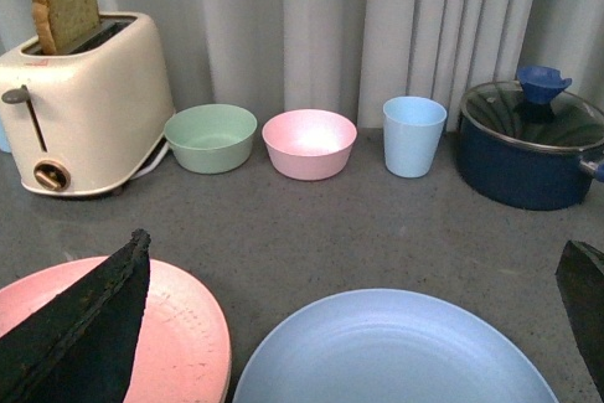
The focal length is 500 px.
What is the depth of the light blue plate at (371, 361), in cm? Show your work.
True span ≈ 20.7 cm
Opposite edges: (249, 362), (528, 362)
Span in pixels = 528 − 249 = 279 px
Distance from the camera = focal length × true span ÷ span in pixels = 500 × 20.7 ÷ 279 = 37.1 cm
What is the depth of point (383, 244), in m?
0.516
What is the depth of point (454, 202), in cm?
57.8
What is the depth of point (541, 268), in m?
0.489
